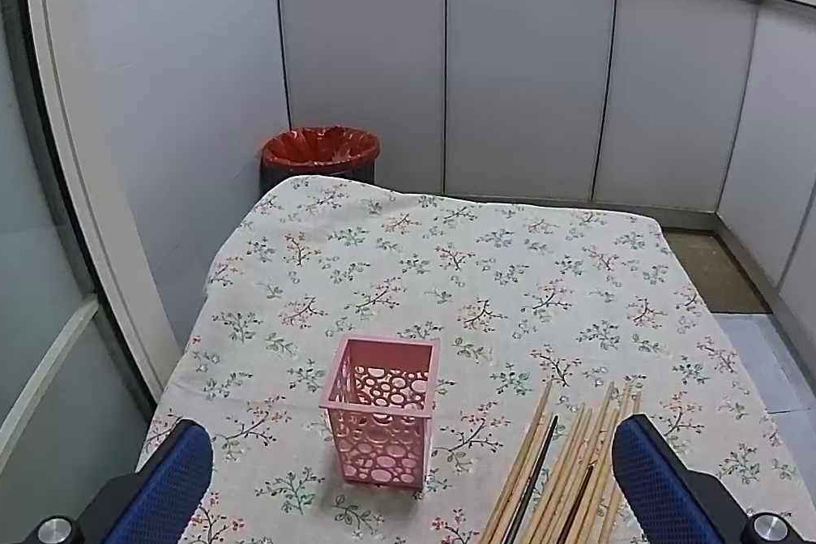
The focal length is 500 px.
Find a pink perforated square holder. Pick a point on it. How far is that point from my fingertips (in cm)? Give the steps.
Where the fingertips would meet: pixel (413, 416), depth ≈ 13.1 cm
Pink perforated square holder: pixel (384, 409), depth ≈ 32.9 cm
Ahead = object depth - fingertip depth = 32.9 - 13.1 = 19.8 cm
Right of the fingertips ≈ -2.0 cm
Down from the fingertips ≈ 4.8 cm
Total distance = √(ahead² + right² + down²) = √(19.8² + (-2.0)² + 4.8²) = 20.5 cm
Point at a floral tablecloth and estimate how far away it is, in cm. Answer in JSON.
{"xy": [463, 278], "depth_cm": 61.4}
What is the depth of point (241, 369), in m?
0.493
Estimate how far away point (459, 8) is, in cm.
102.4
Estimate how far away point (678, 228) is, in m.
1.318
